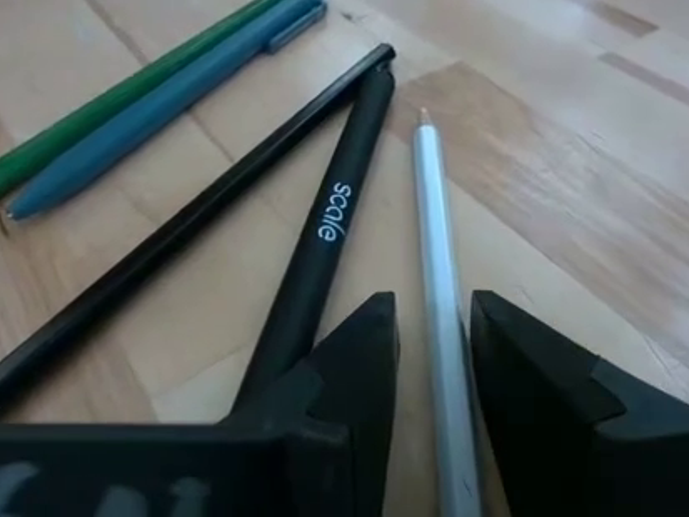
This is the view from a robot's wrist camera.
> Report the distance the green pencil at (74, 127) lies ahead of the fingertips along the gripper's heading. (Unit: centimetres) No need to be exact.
Approximately 3 cm
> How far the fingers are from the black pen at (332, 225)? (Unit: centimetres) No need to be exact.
Approximately 3 cm
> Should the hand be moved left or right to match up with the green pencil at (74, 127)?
Left
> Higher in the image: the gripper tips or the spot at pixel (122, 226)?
The spot at pixel (122, 226)
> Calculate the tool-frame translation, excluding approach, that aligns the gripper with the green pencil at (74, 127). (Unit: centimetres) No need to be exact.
Left 8 cm / up 3 cm
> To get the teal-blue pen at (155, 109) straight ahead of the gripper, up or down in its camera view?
Up
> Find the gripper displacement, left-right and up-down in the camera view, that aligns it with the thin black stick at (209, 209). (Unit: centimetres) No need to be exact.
Left 5 cm / up 2 cm
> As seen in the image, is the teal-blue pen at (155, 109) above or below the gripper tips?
Above
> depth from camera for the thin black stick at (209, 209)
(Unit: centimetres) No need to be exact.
Approximately 12 cm
